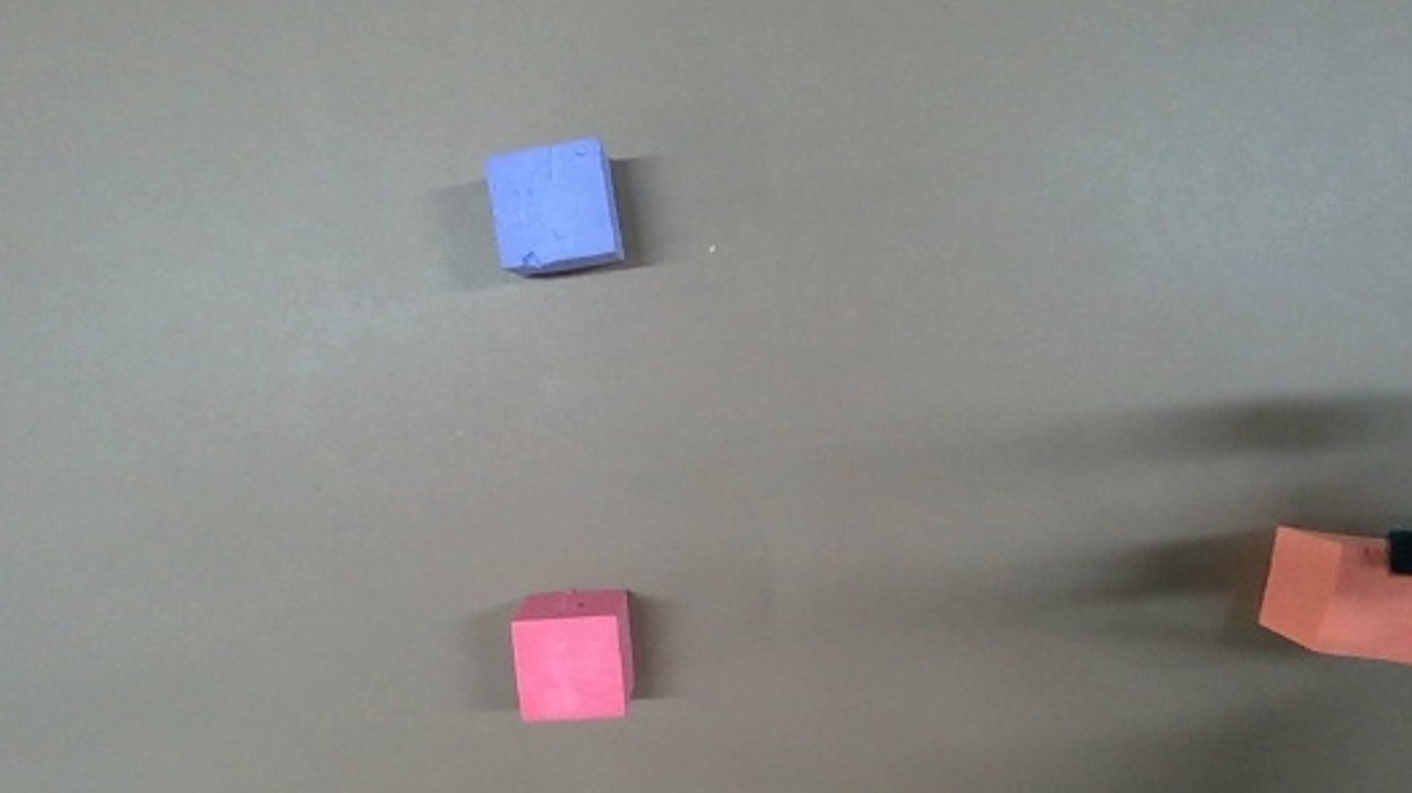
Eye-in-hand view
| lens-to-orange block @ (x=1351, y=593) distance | 21 in. |
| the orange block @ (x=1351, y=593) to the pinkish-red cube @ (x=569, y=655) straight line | 16 in. |
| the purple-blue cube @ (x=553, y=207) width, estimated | 3 in. |
